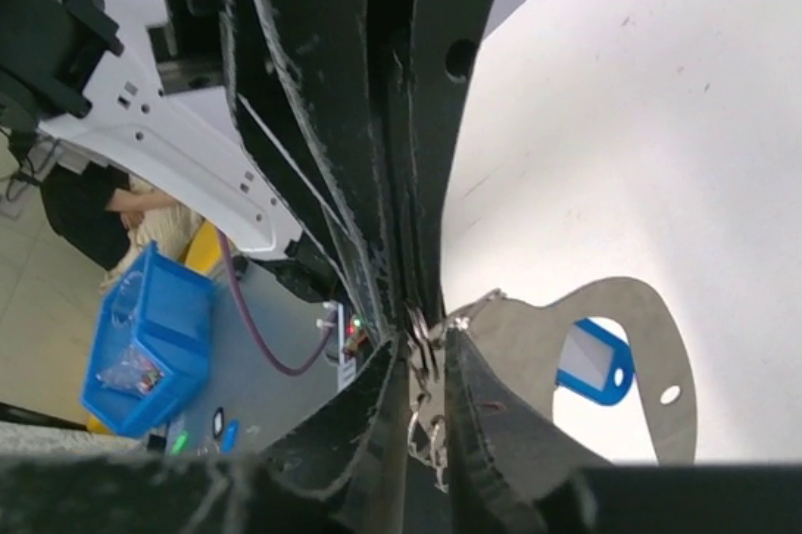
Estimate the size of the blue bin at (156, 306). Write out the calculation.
Physical size ≈ 25.4 cm
Opposite edges: (133, 436), (172, 261)
Size in pixels = √((172 - 133)² + (436 - 261)²) = 179 px
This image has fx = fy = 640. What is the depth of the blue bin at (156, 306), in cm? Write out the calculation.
Depth = focal length · physical size / size in pixels = 640 · 25.4 / 179 = 90.8 cm
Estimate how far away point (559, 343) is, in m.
0.19
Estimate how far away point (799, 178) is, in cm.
37.6
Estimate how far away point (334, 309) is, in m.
0.69
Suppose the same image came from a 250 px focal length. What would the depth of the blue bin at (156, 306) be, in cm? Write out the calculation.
Depth = focal length · physical size / size in pixels = 250 · 25.4 / 179 = 35.5 cm
